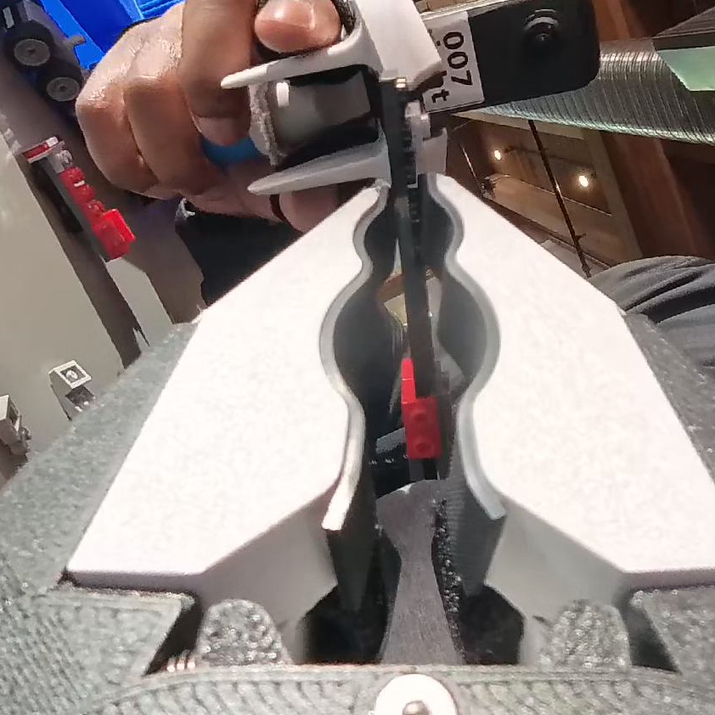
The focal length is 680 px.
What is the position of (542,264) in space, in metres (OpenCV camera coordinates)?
(0.029, -0.016, 0.103)

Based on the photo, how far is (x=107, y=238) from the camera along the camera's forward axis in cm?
28.5

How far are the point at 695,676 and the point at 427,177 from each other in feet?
0.307

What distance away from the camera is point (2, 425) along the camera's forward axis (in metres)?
0.167

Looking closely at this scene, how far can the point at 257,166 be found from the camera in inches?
9.79

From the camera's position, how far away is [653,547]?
0.067 m

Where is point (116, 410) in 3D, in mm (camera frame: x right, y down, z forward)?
(-28, 5, 86)

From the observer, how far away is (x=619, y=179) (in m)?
4.178

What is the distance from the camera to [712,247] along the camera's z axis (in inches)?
166.45

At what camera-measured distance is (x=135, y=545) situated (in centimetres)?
7.2

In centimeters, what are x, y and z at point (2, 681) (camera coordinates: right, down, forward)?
(-2.9, 2.5, 6.4)

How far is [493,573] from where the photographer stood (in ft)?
0.252

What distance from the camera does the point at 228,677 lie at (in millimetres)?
58
